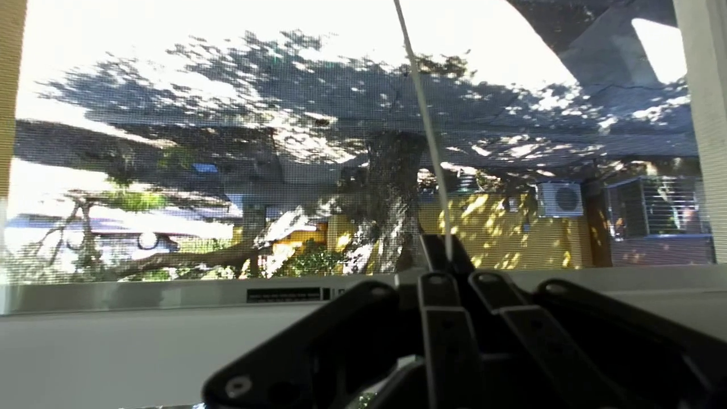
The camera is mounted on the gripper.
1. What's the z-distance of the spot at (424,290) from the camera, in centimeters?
Around 12.3 cm.
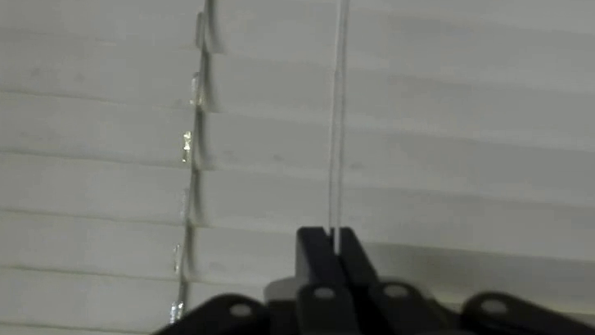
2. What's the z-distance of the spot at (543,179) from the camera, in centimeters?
Around 21.8 cm.
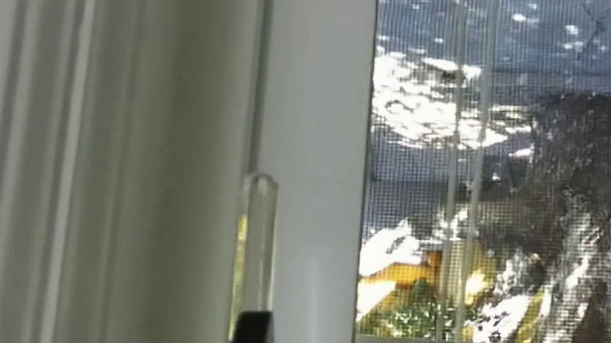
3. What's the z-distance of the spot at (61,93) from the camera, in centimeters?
Around 19.6 cm.
